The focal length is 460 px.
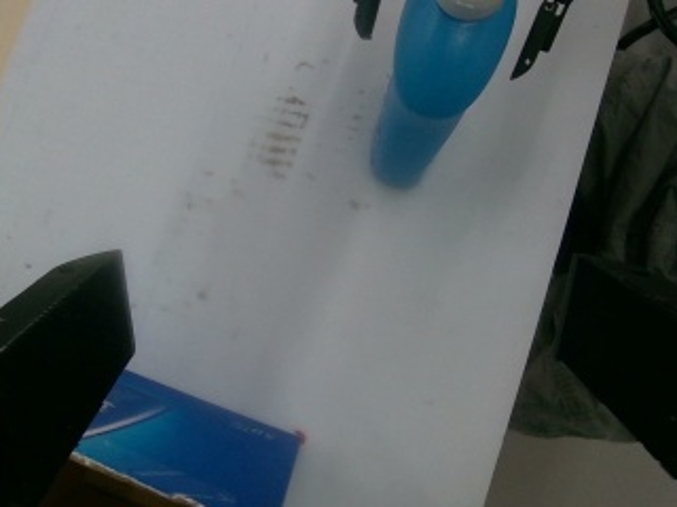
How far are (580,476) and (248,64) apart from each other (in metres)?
1.08

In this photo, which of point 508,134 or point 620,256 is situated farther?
point 620,256

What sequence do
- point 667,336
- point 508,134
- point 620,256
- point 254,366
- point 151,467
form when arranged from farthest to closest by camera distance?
point 620,256
point 508,134
point 254,366
point 151,467
point 667,336

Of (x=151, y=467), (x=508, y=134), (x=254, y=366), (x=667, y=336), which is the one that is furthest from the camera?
(x=508, y=134)

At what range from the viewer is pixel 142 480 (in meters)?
0.20

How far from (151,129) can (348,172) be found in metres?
0.17

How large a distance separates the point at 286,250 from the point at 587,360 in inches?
11.71

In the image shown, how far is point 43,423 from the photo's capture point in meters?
0.07

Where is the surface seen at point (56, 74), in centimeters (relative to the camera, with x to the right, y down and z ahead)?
(-25.5, -16.1, 39.0)

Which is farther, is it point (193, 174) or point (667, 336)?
point (193, 174)

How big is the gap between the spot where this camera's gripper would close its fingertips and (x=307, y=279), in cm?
25.9

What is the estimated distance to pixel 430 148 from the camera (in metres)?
0.29

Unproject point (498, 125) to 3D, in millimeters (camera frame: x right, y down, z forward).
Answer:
(130, -105, 388)

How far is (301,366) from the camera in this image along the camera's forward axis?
0.36 meters

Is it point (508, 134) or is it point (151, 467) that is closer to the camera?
point (151, 467)

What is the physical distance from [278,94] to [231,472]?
29.4 centimetres

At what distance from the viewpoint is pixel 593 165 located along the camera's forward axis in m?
0.54

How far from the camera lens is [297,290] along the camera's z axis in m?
0.37

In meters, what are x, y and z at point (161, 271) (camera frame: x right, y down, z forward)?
(-0.147, 0.015, 0.370)

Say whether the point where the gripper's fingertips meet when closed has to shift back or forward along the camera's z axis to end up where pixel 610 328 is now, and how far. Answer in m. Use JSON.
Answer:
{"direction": "back", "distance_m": 0.029}

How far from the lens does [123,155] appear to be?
38.2 cm

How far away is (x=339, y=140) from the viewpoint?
0.39 metres

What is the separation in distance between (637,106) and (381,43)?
0.31 metres

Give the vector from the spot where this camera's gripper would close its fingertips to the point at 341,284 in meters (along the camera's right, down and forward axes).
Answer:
(0.003, 0.017, 0.257)

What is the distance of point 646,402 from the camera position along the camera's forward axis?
8.0 centimetres

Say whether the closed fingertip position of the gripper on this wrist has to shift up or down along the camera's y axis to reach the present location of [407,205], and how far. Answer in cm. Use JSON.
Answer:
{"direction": "up", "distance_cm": 4.6}

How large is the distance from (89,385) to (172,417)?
9.56 inches
